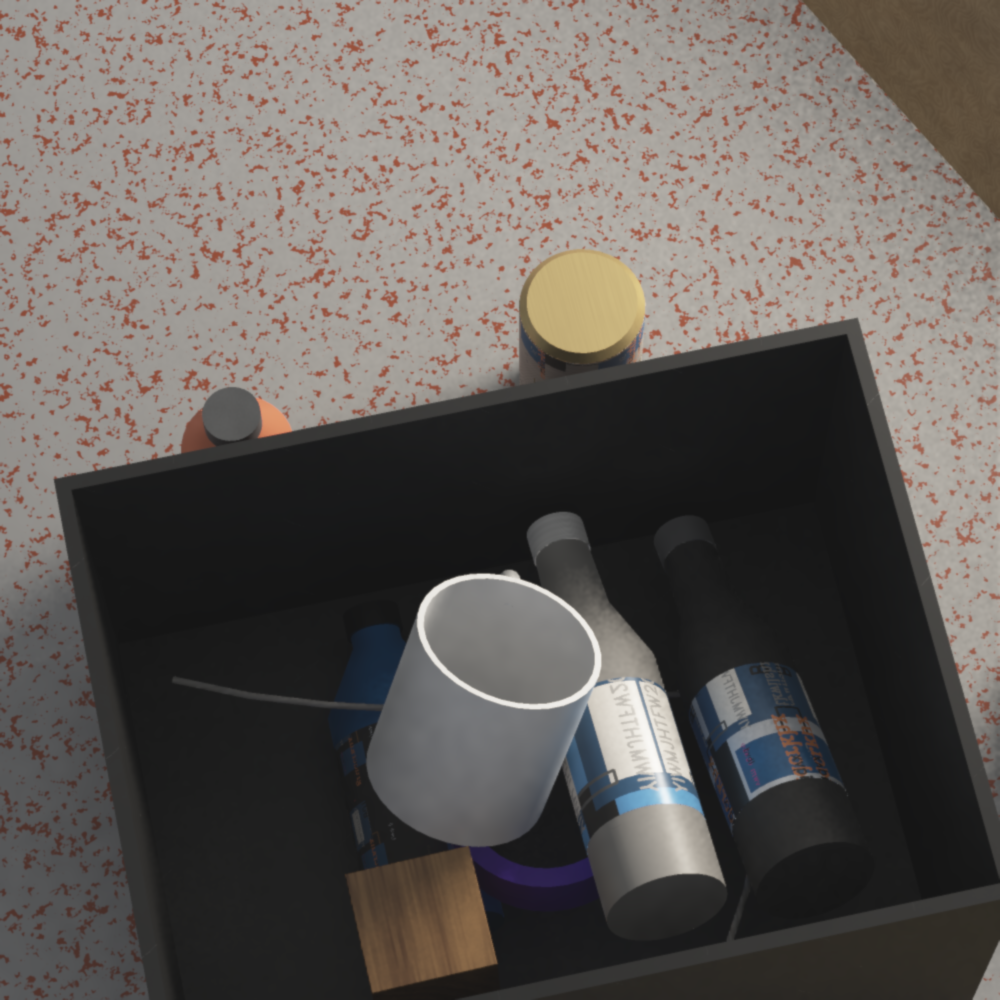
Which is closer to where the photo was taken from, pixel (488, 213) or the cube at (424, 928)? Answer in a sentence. Looking at pixel (488, 213) and the cube at (424, 928), what sits nearer the lens is the cube at (424, 928).
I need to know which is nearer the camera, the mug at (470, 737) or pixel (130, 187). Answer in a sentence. In this photo, of the mug at (470, 737) and pixel (130, 187), the one closer to the camera is the mug at (470, 737).
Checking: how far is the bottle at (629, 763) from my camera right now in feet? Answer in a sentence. Along the camera's viewing axis, the bottle at (629, 763) is 6 feet out.
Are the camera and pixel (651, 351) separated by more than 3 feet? yep
